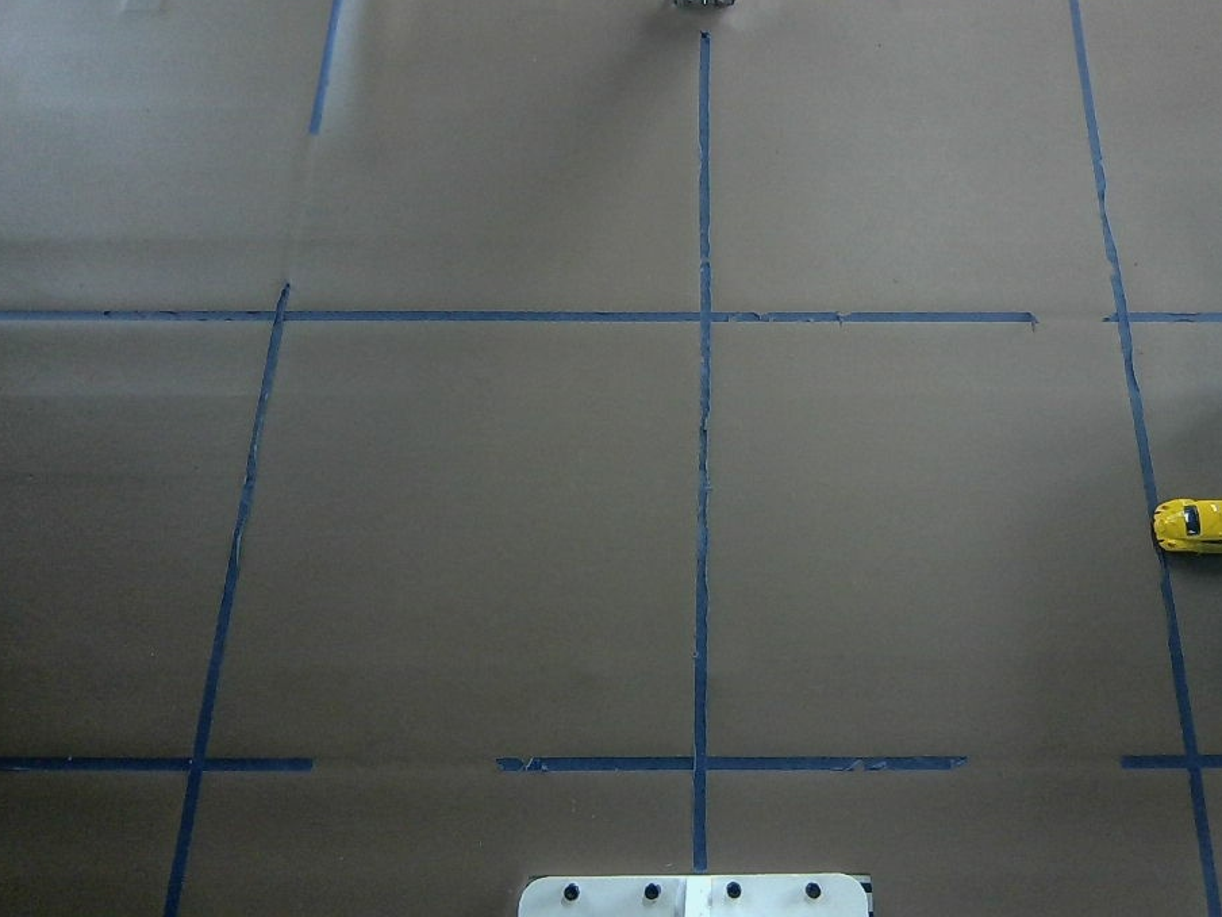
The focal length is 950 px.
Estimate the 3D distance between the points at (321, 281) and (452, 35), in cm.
32.0
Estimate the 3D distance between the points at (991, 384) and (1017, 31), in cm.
42.1
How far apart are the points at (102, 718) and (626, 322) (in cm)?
54.5
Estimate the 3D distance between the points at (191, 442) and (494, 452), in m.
0.273
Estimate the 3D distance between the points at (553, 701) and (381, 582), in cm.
18.0
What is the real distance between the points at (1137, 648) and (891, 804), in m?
0.245
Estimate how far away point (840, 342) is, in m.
0.892
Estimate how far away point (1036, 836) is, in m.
0.740
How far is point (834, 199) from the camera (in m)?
0.944
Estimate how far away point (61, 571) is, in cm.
80.8
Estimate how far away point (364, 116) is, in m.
0.975
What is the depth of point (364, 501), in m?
0.829
